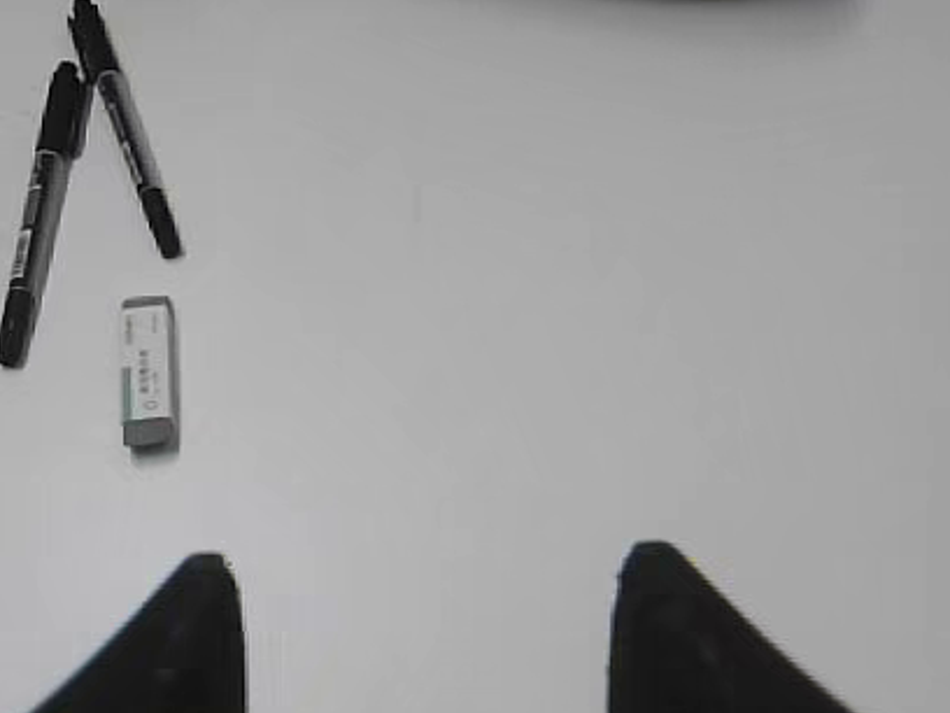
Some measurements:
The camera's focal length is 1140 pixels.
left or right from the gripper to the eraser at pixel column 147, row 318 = Left.
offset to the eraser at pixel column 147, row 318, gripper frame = Left by 3.5 in, down by 2.2 in, forward by 10.0 in.
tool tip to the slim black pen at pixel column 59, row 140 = 13.7 in.
